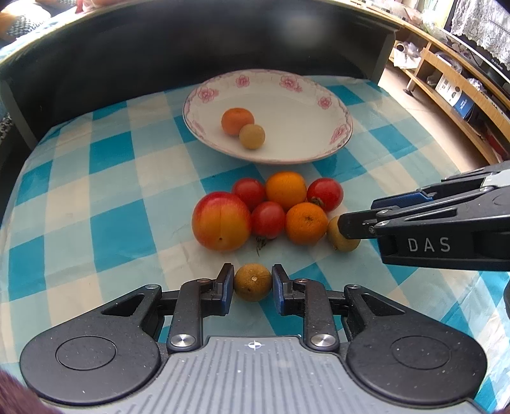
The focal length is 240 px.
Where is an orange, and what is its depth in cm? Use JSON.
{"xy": [305, 220], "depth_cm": 17.1}
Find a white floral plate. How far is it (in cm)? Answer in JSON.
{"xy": [307, 124], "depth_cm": 25.7}
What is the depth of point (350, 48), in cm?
29.8
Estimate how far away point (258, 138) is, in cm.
21.8
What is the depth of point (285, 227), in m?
0.179
